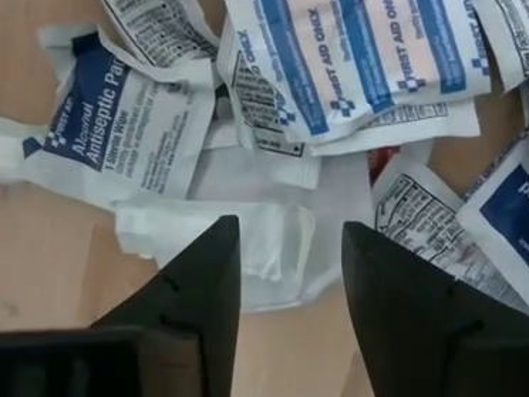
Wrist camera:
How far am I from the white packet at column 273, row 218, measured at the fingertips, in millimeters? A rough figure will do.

19

